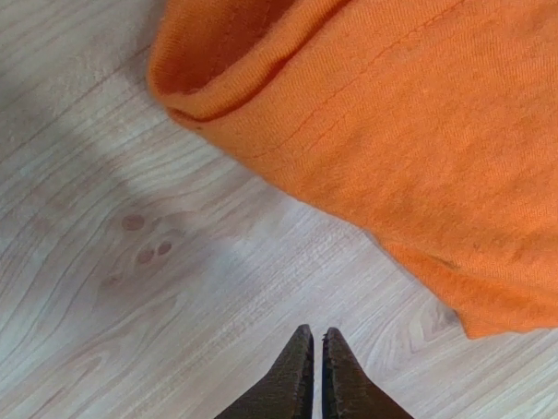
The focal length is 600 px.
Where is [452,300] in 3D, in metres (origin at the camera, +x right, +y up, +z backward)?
(0.054, -0.028, -0.180)

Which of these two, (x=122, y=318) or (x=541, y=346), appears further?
(x=541, y=346)

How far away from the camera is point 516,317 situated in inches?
7.29

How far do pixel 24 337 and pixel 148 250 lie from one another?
41mm

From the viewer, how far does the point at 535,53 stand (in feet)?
0.469

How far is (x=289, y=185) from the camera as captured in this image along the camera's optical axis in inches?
5.70

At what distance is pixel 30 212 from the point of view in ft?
0.474

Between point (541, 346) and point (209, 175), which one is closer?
point (209, 175)

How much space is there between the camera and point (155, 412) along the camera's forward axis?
0.618ft

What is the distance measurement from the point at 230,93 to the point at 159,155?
0.030 m

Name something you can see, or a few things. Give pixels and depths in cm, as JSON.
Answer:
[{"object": "orange t-shirt", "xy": [553, 107], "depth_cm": 15.0}]

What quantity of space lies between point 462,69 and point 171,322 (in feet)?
0.339

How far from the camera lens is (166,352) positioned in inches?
6.98

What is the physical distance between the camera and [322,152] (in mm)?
141

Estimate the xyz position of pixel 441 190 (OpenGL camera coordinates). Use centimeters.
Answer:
(4.2, 0.5, -15.3)

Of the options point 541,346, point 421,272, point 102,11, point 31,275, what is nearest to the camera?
point 102,11

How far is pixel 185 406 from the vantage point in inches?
7.51

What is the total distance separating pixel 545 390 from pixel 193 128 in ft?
0.681
